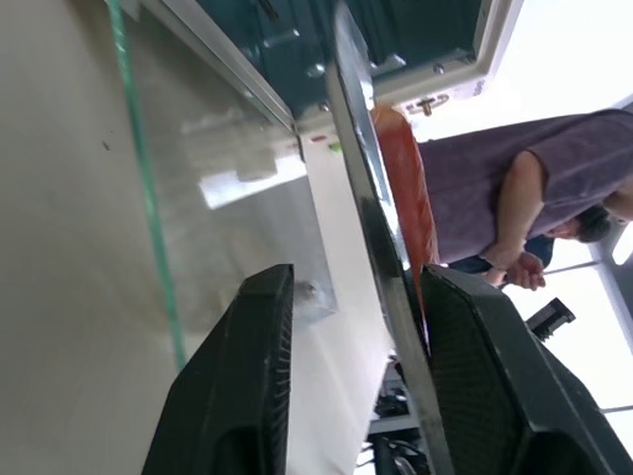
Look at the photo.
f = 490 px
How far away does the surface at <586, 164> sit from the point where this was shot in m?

The camera is separated from the surface at <586, 164> by 0.942 m.

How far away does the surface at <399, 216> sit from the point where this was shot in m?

The camera is separated from the surface at <399, 216> by 0.101 m.

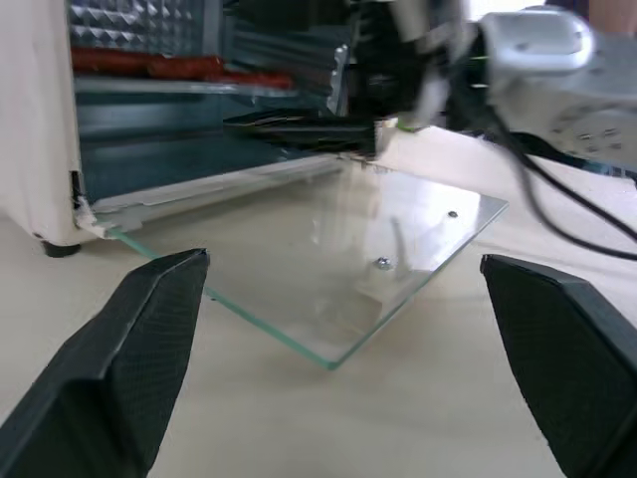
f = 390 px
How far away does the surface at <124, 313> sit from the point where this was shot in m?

The camera is separated from the surface at <124, 313> by 0.064 m.

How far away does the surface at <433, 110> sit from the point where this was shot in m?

The camera is separated from the surface at <433, 110> by 0.217 m.

